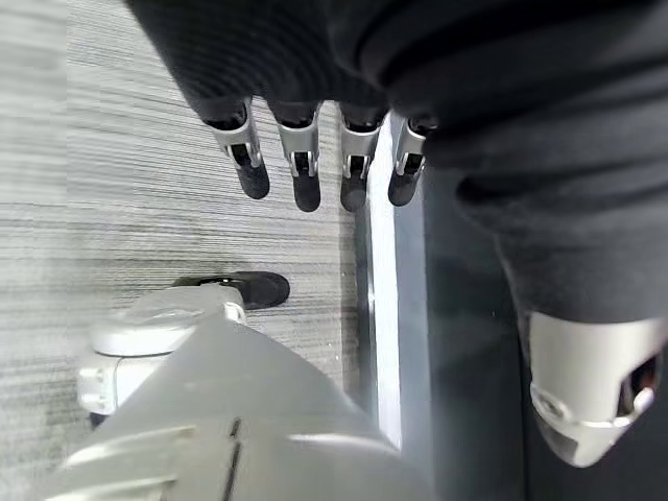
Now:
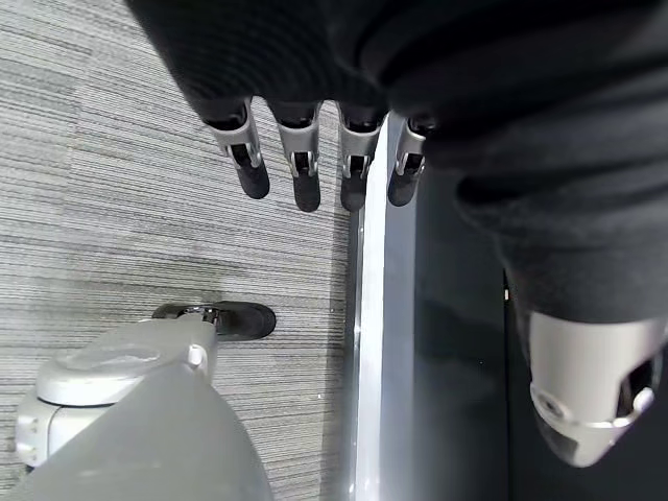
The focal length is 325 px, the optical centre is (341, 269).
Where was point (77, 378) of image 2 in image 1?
[133, 330]
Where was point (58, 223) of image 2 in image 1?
[66, 204]
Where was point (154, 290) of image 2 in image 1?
[169, 264]
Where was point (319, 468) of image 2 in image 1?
hidden
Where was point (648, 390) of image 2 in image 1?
on the gripper
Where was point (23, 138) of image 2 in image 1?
[17, 120]
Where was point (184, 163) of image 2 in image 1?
[183, 134]
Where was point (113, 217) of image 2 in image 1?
[118, 194]
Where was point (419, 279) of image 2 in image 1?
[428, 235]
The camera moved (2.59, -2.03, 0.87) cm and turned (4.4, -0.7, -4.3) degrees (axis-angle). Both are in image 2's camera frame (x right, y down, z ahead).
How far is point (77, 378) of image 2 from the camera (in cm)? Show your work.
Match in image 1: (133, 330)
Lens distortion: small
Without the rotation = (133, 330) rotated by (-4.4, 0.7, 4.3) degrees = (130, 340)
Shift in x = 130 - 77 = 53 px
Pixels from centre = 130 - 341 = -211 px
Depth = (focal length * move right - pixels from centre * move ahead) / shift = (325 * 2.59 - (-211) * 0.87) / 53 = (841.75 - (-183.57)) / 53 = 1025.32 / 53 = 19.3 cm
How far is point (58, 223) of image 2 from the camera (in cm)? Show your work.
Match in image 1: (66, 204)
Lens distortion: small
Without the rotation = (66, 204) rotated by (-4.4, 0.7, 4.3) degrees = (81, 210)
Shift in x = 81 - 58 = 23 px
Pixels from centre = 81 - 341 = -260 px
Depth = (focal length * move right - pixels from centre * move ahead) / shift = (325 * 2.59 - (-260) * 0.87) / 23 = (841.75 - (-226.2)) / 23 = 1067.95 / 23 = 46.4 cm
